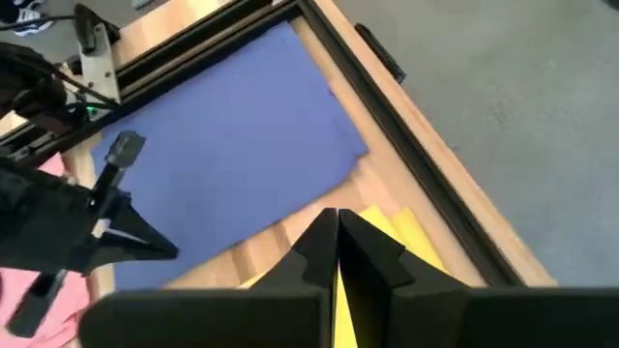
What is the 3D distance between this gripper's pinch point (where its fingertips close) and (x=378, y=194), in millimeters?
220

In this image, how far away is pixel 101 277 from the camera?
1.202 feet

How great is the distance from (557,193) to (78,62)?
1300mm

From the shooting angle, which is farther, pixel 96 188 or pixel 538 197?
pixel 538 197

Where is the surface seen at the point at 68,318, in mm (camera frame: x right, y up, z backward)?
(-275, -164, -354)

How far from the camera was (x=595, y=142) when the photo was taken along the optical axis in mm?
1032

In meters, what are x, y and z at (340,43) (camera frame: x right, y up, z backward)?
(0.039, 0.163, -0.389)

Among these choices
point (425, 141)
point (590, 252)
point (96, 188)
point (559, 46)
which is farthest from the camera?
point (559, 46)

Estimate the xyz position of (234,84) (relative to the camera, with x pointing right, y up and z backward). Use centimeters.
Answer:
(-10.1, 12.2, -42.3)

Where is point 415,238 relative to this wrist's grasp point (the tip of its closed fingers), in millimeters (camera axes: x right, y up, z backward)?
(90, -41, -187)

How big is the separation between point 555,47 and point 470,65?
0.999 ft

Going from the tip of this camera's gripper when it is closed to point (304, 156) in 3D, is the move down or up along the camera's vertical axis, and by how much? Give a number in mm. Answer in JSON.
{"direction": "up", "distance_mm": 40}

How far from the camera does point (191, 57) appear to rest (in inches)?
17.23

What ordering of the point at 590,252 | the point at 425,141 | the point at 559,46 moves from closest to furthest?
1. the point at 425,141
2. the point at 590,252
3. the point at 559,46

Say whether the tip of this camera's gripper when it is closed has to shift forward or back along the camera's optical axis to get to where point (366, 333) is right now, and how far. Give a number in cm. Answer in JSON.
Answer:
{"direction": "back", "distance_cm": 3.5}

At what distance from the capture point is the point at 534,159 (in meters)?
1.060

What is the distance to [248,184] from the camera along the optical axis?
0.360m

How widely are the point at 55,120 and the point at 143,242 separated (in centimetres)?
24.8

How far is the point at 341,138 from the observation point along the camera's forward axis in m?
0.351

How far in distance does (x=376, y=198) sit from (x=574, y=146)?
1.101 meters

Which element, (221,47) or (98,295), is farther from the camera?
(221,47)

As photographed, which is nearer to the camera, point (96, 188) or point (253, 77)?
point (96, 188)

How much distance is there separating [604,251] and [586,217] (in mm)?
107

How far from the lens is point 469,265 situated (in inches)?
10.84

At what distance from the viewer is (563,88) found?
112.2cm

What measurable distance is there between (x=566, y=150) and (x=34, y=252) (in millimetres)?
1350

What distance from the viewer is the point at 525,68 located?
1.184m
